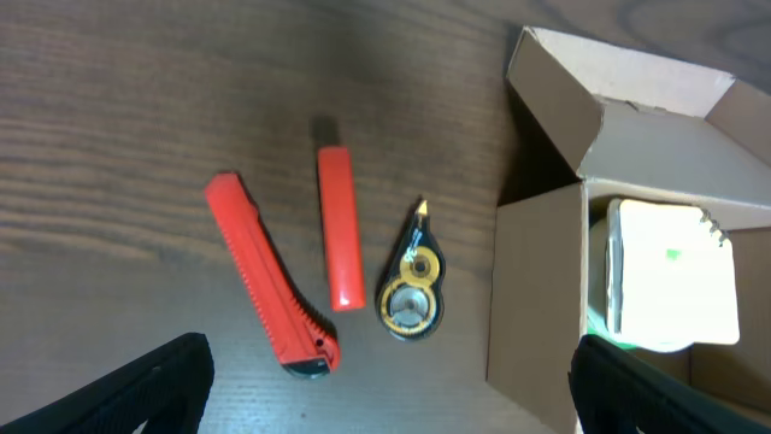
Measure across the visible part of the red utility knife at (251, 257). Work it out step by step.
Physical span ~ 14.2 cm
Edges: (209, 185), (321, 374)
Span in pixels = sqrt((321 - 209)**2 + (374 - 185)**2) = 220 px
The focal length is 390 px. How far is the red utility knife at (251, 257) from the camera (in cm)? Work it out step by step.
Distance from the camera = focal length * physical span / span in pixels = 390 * 14.2 / 220 = 25.2 cm
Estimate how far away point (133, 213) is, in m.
0.25
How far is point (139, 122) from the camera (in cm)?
25.7
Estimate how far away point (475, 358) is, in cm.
29.0
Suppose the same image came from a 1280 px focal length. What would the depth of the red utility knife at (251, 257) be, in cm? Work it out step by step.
Distance from the camera = focal length * physical span / span in pixels = 1280 * 14.2 / 220 = 82.6 cm
